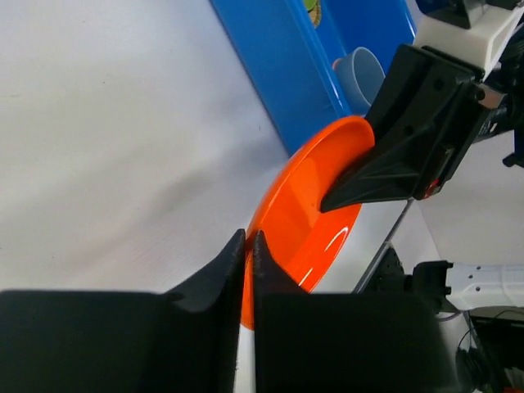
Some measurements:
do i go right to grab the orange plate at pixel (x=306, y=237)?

Yes

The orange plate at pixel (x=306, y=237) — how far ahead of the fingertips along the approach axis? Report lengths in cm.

To be level with the orange plate at pixel (x=306, y=237), the gripper must still advance 4.6 cm.

